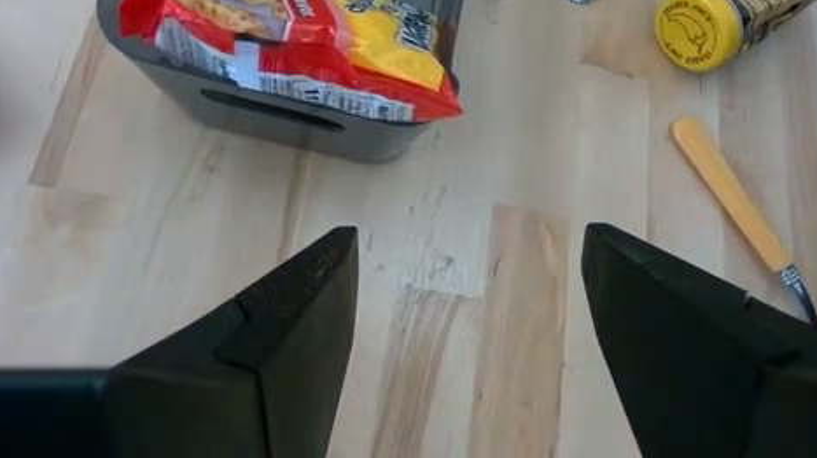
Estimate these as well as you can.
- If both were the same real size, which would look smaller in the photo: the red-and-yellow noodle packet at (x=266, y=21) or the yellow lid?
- the yellow lid
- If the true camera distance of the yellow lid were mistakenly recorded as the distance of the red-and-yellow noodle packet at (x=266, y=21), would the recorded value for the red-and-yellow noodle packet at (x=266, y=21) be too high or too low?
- too high
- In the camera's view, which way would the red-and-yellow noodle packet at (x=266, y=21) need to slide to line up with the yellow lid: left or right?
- right
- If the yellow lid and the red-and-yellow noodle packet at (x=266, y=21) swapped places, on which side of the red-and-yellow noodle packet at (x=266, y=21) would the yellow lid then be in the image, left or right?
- left
